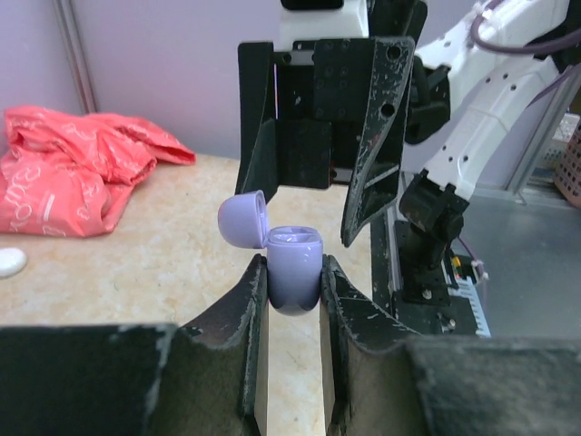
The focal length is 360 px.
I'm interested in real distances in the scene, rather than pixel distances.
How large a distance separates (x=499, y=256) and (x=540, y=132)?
0.307 metres

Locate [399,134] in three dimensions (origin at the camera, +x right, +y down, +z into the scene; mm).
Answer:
(64, -51, 218)

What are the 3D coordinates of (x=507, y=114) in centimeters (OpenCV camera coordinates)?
(26.6, -13.0, 43.9)

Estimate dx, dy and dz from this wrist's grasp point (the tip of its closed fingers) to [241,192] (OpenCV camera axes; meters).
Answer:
(-0.031, -0.034, 0.051)

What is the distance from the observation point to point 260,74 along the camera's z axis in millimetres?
220

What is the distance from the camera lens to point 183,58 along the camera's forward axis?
2.498 ft

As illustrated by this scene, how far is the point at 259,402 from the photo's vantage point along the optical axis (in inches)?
3.31

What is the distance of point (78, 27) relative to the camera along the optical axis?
0.762m

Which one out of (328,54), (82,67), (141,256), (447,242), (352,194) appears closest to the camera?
(352,194)

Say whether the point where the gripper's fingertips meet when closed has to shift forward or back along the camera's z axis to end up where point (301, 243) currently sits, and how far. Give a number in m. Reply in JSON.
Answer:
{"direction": "back", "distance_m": 0.031}

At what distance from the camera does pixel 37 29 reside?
70.2 cm

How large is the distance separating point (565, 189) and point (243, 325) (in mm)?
965

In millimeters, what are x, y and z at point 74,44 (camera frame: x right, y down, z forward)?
(-485, -382, 772)

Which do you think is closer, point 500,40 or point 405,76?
point 405,76

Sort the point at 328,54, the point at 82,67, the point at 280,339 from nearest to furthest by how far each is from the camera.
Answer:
the point at 328,54, the point at 280,339, the point at 82,67

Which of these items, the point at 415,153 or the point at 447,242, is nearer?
the point at 447,242

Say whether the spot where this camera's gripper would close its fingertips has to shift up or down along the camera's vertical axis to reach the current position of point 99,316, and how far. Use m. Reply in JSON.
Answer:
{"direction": "down", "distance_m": 0.107}

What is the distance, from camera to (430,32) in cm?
64.5

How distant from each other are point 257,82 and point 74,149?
0.553 m

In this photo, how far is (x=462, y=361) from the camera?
32mm

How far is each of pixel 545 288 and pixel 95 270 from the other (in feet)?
2.277

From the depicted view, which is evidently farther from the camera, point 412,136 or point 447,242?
point 447,242

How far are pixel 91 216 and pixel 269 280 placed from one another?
52.4 cm

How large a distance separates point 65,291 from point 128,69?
0.544 metres

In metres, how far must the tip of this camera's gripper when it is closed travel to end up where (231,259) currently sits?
0.423

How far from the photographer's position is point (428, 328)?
481mm

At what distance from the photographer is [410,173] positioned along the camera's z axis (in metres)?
0.836
